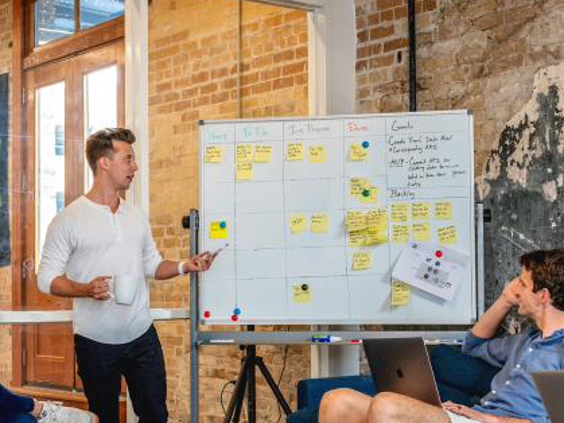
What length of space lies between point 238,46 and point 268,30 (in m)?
0.19

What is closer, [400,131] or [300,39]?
[400,131]

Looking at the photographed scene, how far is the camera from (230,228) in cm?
440

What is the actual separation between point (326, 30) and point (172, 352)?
6.60ft

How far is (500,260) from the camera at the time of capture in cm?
442

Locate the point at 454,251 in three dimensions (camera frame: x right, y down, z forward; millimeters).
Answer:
(802, 185, 4245)

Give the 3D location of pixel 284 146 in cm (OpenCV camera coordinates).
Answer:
(1, -31, 442)

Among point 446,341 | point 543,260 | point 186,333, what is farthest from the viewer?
point 186,333

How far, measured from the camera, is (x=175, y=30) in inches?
201

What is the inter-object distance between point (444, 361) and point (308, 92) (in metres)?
1.91

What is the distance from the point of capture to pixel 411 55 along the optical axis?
16.2 ft

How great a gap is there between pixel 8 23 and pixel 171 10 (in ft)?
3.31

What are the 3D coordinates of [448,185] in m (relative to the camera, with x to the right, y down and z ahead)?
(0.78, -0.12, 4.29)

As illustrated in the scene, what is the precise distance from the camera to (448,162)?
4.30 metres

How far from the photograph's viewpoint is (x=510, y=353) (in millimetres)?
3577

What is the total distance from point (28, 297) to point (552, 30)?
8.95 feet

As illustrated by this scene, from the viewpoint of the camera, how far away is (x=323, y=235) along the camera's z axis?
4.37 metres

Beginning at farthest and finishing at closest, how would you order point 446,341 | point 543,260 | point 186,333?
point 186,333
point 446,341
point 543,260

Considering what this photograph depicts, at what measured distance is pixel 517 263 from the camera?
4315mm

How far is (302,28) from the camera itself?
17.3 ft

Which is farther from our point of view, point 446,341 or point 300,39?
point 300,39

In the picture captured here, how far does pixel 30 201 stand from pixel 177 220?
112cm
